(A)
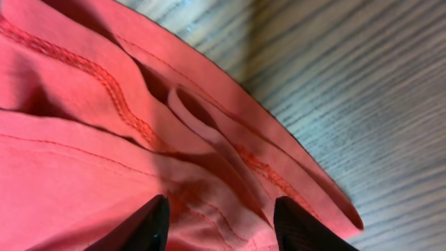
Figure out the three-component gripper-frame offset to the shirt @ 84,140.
6.8 cm left, 1.7 cm up, 2.6 cm forward
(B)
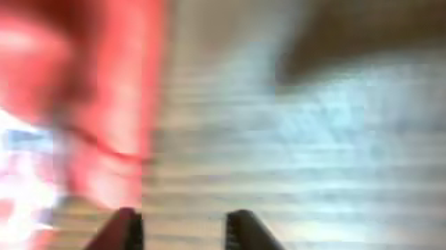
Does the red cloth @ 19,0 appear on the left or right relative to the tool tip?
Left
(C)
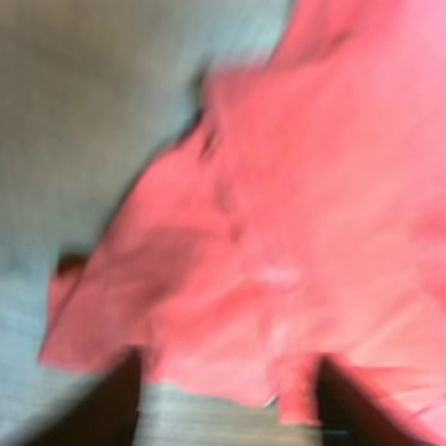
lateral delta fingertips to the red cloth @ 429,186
10.3 cm right
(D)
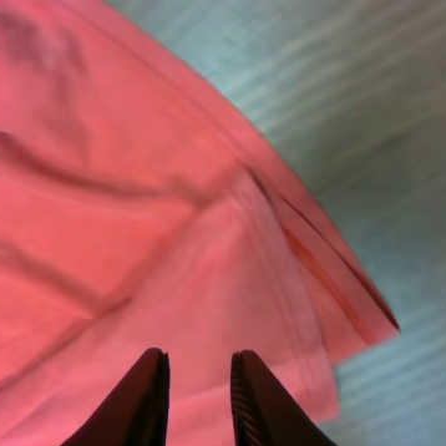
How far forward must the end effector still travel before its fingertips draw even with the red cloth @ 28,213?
About 15.9 cm
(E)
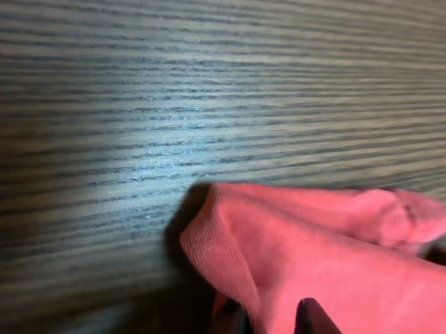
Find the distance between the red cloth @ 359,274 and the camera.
About 12.0 cm
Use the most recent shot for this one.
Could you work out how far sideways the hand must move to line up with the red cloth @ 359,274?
3.1 cm right
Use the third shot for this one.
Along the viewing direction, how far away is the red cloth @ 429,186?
About 20.8 cm
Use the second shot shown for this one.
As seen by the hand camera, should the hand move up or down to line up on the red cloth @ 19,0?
Up
